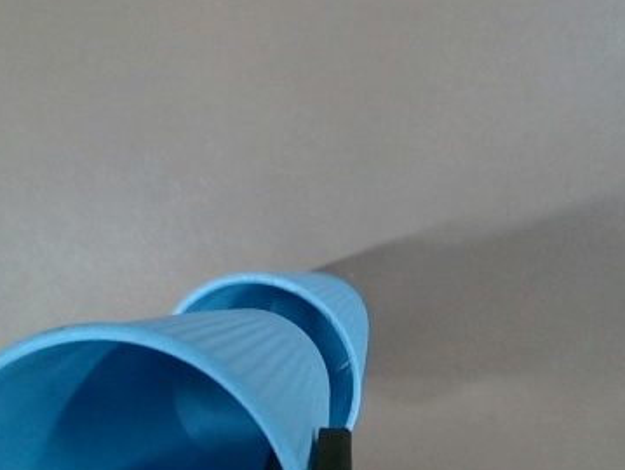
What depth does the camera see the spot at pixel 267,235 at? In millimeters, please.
Around 361 mm.
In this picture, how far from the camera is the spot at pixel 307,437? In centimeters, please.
Around 14.5 cm.
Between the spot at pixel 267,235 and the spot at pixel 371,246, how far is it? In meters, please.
Around 0.056 m.
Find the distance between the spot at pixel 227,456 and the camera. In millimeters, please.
Around 221 mm.
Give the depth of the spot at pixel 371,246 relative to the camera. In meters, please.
Around 0.349 m.
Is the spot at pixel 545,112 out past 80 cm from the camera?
No.
